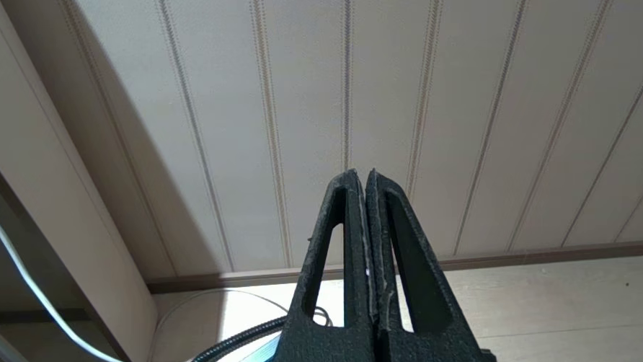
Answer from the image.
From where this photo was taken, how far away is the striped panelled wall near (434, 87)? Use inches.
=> 25.6 in.
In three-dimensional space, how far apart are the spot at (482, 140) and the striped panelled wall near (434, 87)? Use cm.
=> 12.8 cm.
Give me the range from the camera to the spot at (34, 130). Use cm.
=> 58.3 cm.
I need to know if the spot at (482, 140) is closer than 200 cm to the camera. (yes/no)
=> Yes.
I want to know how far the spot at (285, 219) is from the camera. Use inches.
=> 33.9 in.
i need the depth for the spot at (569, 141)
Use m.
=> 0.705 m.
